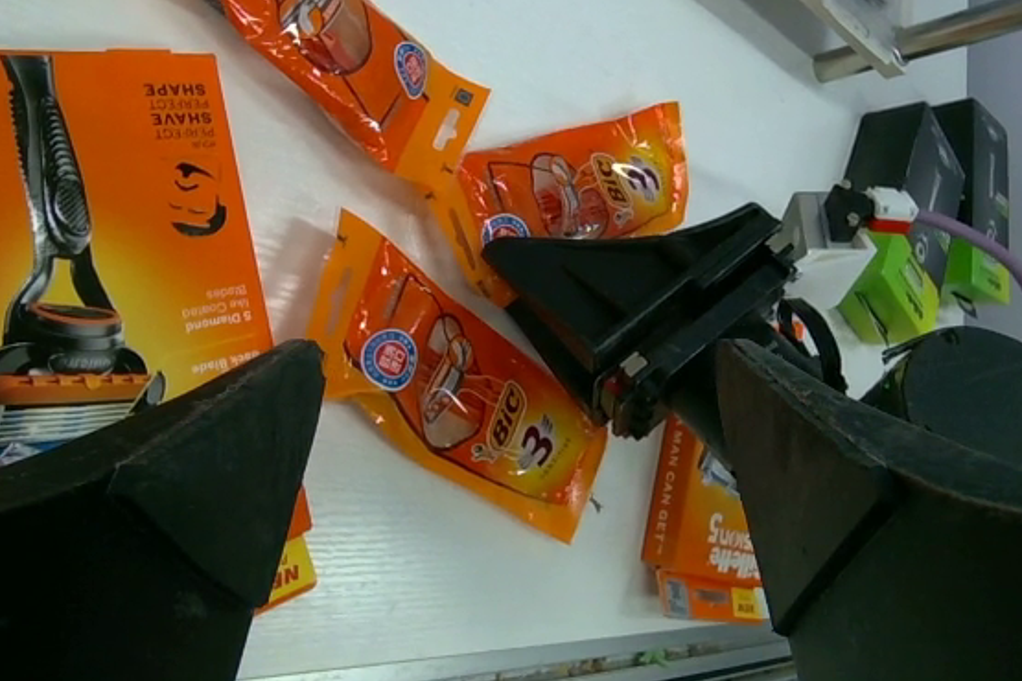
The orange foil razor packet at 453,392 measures 7 centimeters across.
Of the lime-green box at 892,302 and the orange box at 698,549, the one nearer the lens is the orange box.
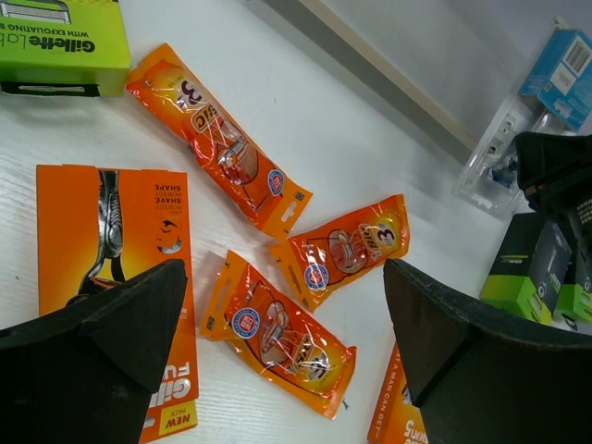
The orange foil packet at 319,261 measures 7 centimeters across.
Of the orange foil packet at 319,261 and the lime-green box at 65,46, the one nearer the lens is the lime-green box.
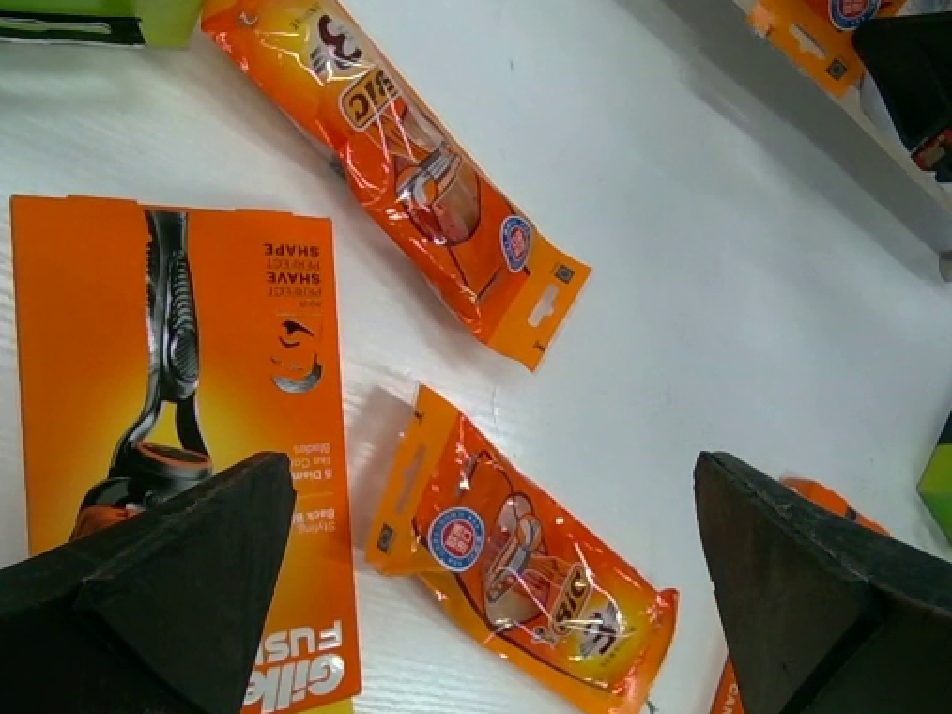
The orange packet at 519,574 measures 7 centimeters across.
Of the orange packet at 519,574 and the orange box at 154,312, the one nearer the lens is the orange box.
